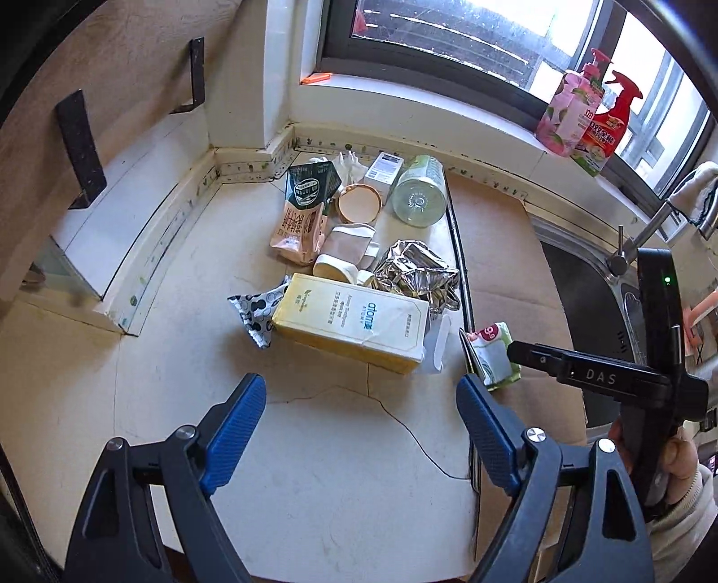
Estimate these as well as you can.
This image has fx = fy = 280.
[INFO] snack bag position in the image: 303,210
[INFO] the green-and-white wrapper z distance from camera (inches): 9
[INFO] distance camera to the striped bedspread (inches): Not in the image
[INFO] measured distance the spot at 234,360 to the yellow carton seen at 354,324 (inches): 4
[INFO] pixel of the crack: 404,425
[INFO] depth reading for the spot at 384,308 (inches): 8
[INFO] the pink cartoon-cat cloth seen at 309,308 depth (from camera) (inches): Not found
